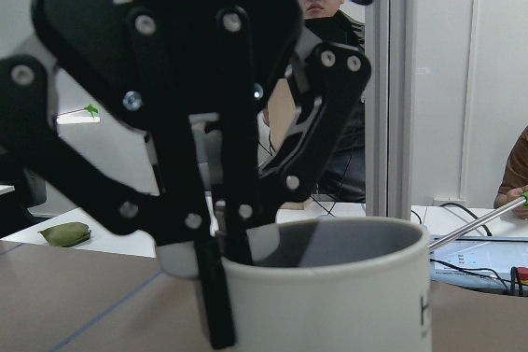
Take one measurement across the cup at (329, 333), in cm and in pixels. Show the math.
Physical span ≈ 6.7 cm
Edge pixels: (237, 336), (430, 331)
Span in the image = √((430 − 237)² + (336 − 331)²) = 193 px
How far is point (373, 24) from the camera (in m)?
0.536
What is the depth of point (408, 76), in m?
0.543
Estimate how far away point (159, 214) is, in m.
0.136
